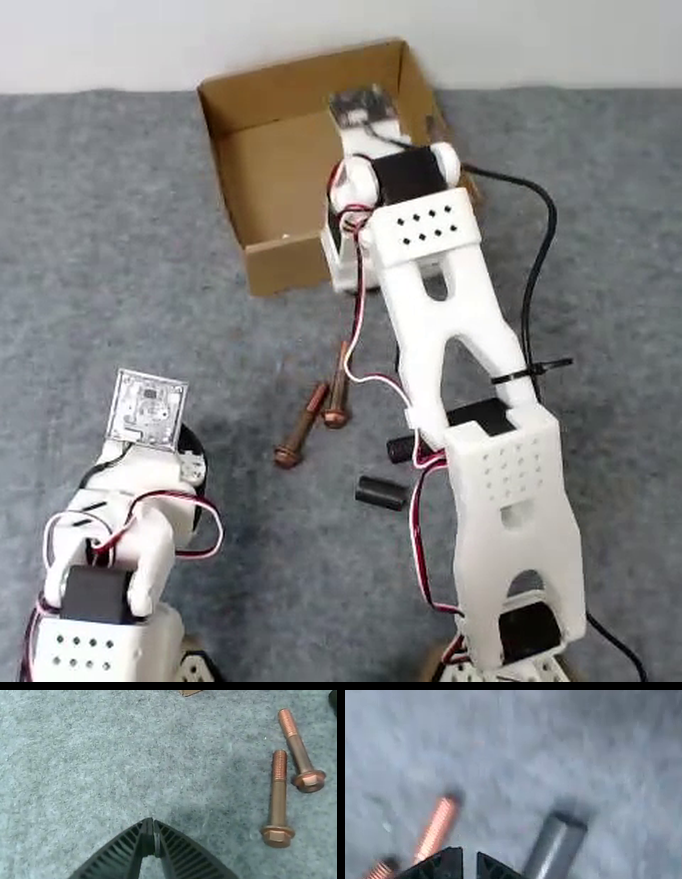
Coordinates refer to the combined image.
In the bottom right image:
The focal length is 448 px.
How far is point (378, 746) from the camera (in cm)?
18.8
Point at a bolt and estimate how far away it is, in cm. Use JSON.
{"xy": [433, 832], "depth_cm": 18.9}
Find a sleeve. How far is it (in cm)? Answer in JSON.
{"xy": [553, 848], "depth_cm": 18.2}
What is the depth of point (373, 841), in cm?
19.9
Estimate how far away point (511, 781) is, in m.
0.19
